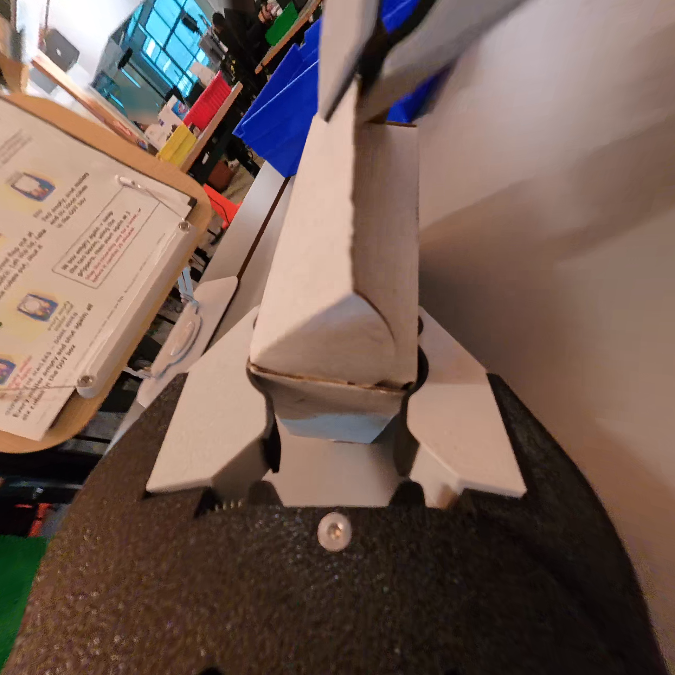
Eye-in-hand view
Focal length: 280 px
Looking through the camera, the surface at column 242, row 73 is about 296.7 cm away.
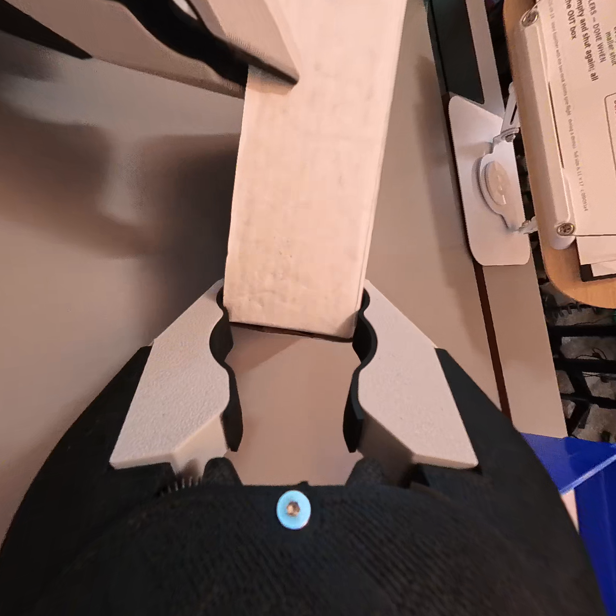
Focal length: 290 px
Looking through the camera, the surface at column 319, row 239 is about 10.5 cm away.
